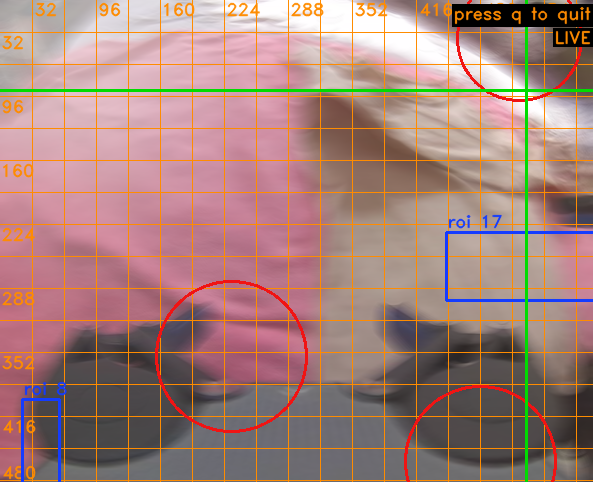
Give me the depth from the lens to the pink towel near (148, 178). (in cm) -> 20.5 cm
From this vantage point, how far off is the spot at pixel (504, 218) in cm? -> 27.9 cm
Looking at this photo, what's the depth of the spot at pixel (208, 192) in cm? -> 21.0 cm
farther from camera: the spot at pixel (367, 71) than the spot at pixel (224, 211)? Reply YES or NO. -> YES
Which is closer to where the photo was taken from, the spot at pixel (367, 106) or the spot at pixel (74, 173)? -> the spot at pixel (74, 173)
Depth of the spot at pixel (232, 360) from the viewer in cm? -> 16.4 cm
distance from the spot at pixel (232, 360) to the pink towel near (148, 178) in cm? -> 15.9 cm
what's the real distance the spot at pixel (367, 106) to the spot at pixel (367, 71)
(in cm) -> 12.3 cm
